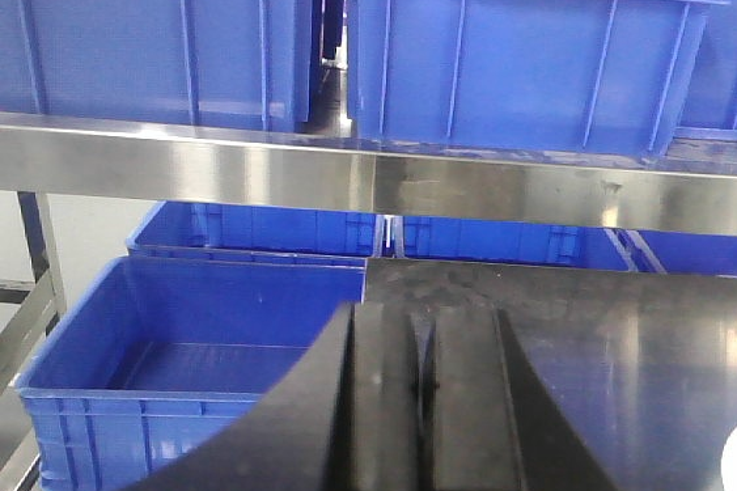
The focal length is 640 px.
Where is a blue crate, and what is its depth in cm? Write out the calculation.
Position in the image: (475, 53)
Edges: (349, 35), (693, 63)
Size in the image = sqrt((693 - 349)**2 + (63 - 35)**2) = 345 px
Physical size ~ 32.0 cm
Depth = focal length * physical size / size in the image = 640 * 32.0 / 345 = 59.4 cm
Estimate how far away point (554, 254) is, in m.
1.451
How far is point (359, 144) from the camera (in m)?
0.583
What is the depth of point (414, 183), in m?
0.573
